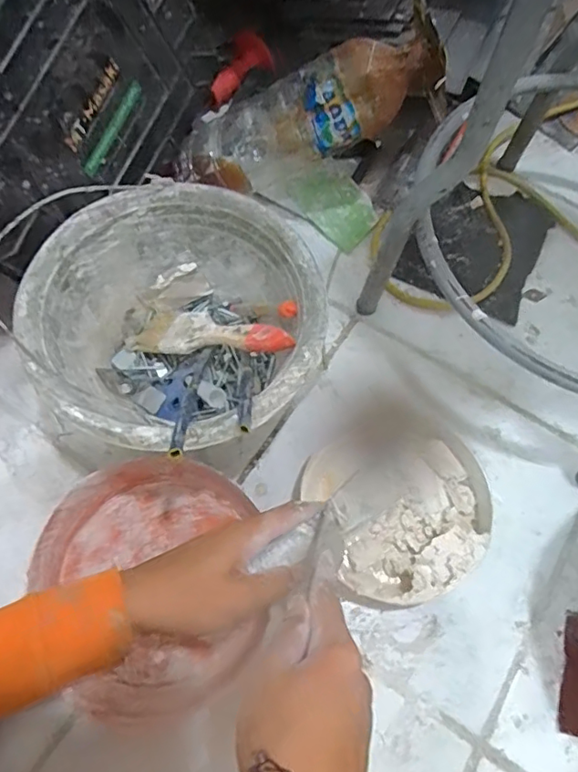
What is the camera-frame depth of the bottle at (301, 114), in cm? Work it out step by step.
Opposite edges: (176, 179), (423, 43)
True size across the view ≈ 30.0 cm
Size in the image = sqrt((423 - 176)^2 + (179 - 43)^2) = 282 px
Focal length ≈ 550 px
Depth = focal length * true size / size in the image = 550 * 30.0 / 282 = 58.5 cm
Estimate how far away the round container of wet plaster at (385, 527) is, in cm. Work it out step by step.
Opposite edges: (297, 497), (490, 497)
True size across the view ≈ 18.4 cm
Size in the image = 490 - 297 = 193 px
Depth = focal length * true size / size in the image = 550 * 18.4 / 193 = 52.4 cm
